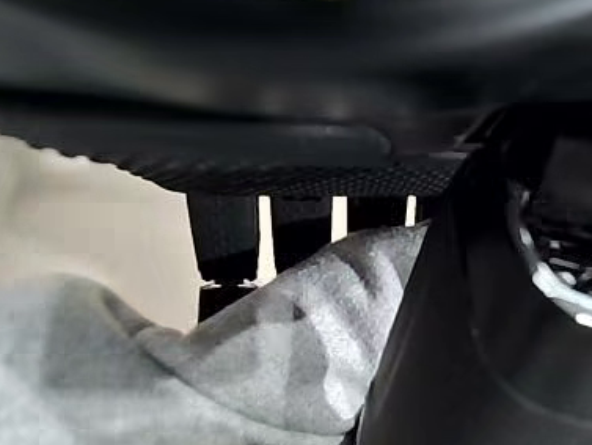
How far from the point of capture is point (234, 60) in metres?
0.052

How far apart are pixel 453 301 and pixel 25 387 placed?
0.284 ft

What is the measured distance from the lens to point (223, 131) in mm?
60

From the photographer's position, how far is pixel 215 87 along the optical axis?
0.054 meters

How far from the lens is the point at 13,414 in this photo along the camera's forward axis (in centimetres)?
10.0

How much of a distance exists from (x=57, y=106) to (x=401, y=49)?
4.0 centimetres

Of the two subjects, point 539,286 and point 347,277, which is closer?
point 539,286

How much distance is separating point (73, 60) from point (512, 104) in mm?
51

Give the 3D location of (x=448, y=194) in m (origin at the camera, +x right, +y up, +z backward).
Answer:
(0.026, 0.005, -0.079)

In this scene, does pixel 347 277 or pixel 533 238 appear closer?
pixel 533 238

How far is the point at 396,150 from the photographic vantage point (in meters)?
0.066

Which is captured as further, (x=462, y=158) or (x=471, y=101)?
(x=462, y=158)

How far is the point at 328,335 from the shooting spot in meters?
0.091

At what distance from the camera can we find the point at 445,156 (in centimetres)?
7.8

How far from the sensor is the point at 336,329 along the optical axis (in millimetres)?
92

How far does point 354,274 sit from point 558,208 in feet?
0.144

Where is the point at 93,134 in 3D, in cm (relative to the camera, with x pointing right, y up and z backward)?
(-2.4, 1.1, -6.3)

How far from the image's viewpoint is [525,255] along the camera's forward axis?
0.058m

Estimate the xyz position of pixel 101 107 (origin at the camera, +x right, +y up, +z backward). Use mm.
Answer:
(-22, 13, -60)

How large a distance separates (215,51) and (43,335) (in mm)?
81
